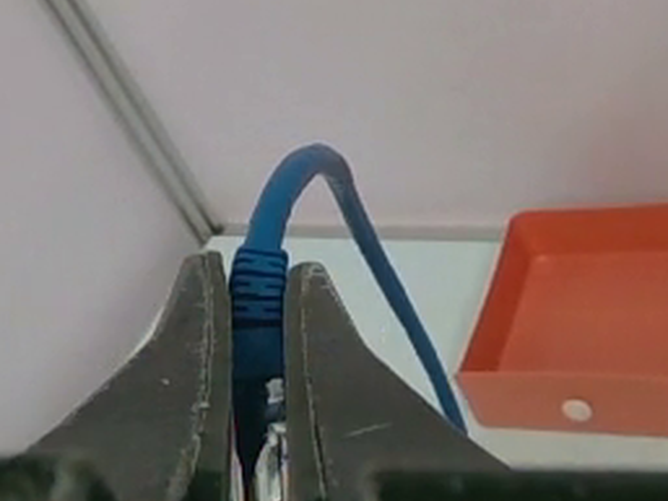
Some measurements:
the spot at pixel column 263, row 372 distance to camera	108mm
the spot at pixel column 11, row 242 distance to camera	1030mm
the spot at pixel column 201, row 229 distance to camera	1243mm
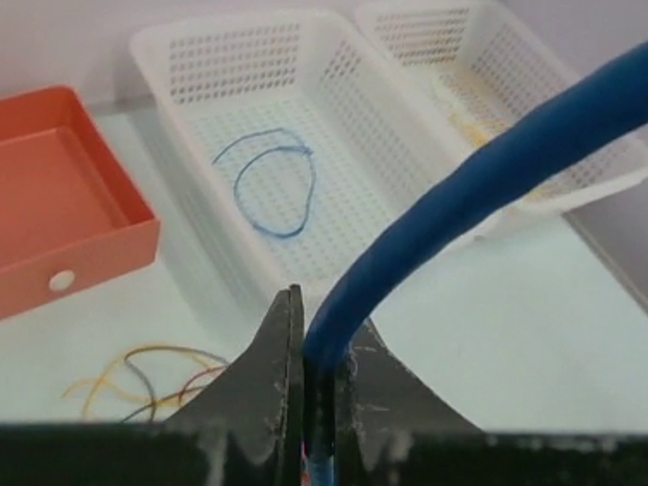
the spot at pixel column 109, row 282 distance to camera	609mm
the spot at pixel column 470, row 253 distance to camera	751mm
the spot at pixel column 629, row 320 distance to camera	756mm
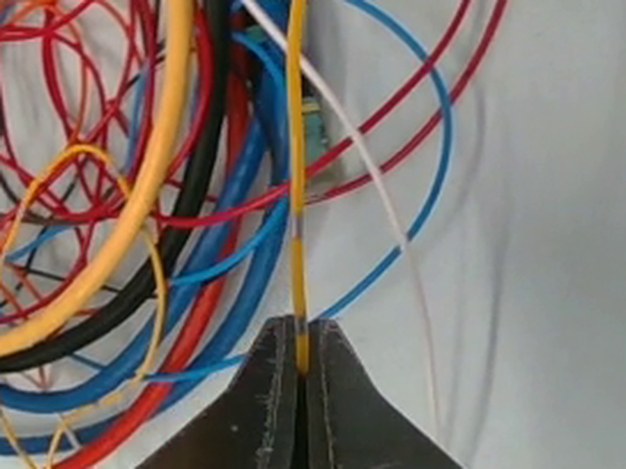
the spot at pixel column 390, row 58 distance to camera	210mm
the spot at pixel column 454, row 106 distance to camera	203mm
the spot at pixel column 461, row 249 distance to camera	207mm
